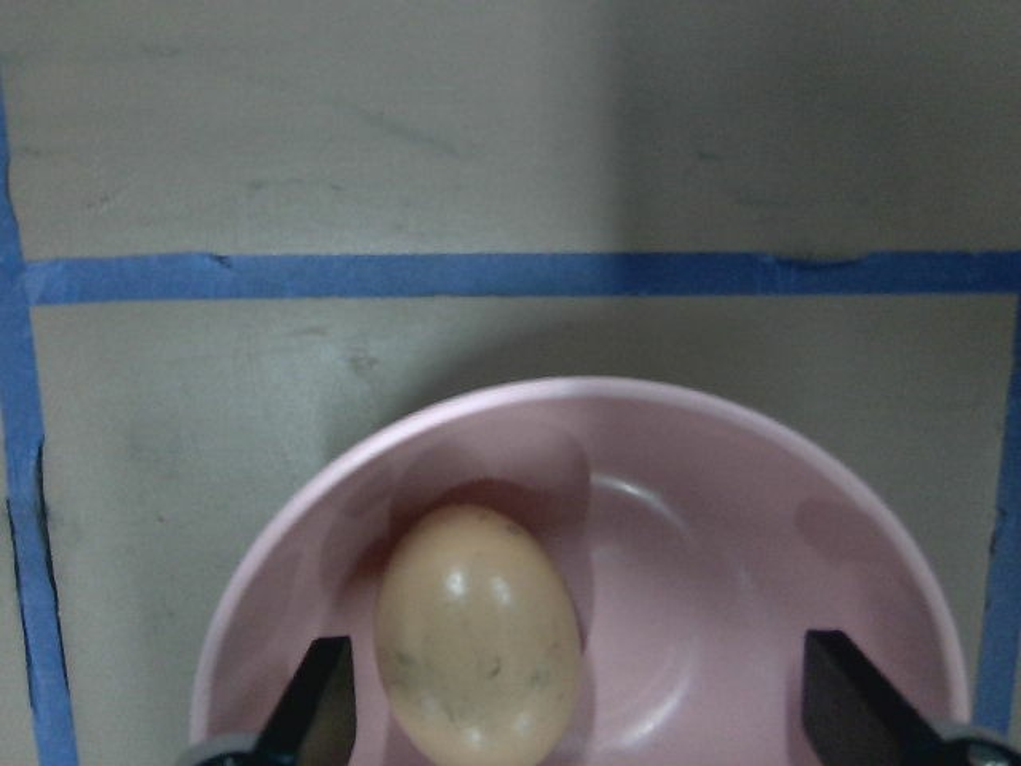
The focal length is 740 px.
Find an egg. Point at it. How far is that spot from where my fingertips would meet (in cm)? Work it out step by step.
Where the fingertips would meet: pixel (572, 650), depth ≈ 16.0 cm
Egg: pixel (476, 623), depth ≈ 14.4 cm
Ahead = object depth − fingertip depth = 14.4 − 16.0 = -1.6 cm
Right of the fingertips ≈ -2.0 cm
Down from the fingertips ≈ -1.1 cm
Straight-line distance = √(ahead² + right² + down²) = √((-1.6)² + (-2.0)² + (-1.1)²) = 2.8 cm
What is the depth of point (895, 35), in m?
0.161
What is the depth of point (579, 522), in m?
0.169
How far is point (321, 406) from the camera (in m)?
0.174
